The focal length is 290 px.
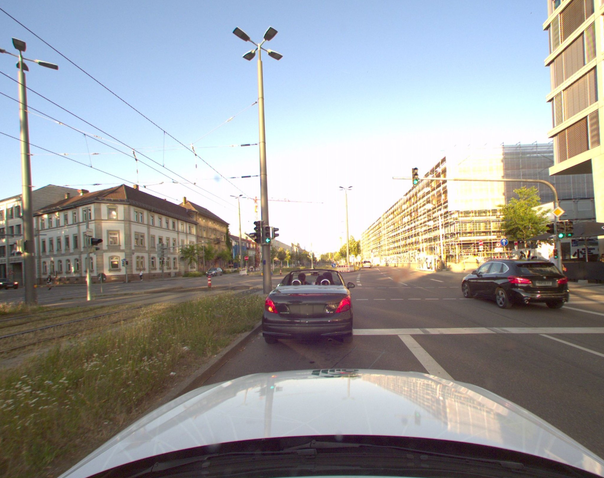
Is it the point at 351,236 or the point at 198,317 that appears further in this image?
the point at 351,236

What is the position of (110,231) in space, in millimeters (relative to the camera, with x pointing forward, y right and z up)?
(46830, -28444, 832)

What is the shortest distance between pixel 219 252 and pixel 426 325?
246ft

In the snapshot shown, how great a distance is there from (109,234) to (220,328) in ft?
160

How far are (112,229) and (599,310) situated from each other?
54168mm

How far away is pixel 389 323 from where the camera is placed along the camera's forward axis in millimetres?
6854

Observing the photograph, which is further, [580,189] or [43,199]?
[43,199]

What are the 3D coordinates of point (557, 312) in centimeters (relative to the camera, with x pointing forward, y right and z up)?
(743, 739, -207)

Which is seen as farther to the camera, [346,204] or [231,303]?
[346,204]

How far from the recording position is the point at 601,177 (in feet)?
60.4

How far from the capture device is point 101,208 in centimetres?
4668

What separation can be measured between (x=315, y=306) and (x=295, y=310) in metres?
0.37

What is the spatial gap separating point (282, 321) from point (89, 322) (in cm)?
685

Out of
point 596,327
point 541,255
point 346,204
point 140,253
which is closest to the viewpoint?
point 596,327

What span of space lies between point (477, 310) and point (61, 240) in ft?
203

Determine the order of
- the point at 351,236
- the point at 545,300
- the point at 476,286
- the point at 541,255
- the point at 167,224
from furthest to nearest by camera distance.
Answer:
1. the point at 167,224
2. the point at 351,236
3. the point at 541,255
4. the point at 476,286
5. the point at 545,300

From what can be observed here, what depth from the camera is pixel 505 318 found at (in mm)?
6889

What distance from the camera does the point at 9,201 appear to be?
6065 centimetres

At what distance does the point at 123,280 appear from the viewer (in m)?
46.8

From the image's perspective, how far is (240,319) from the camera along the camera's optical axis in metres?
6.56

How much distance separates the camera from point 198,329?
6095 mm

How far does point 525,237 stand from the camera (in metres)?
21.4

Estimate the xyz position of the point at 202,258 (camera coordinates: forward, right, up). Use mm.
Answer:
(66682, -21662, -4582)
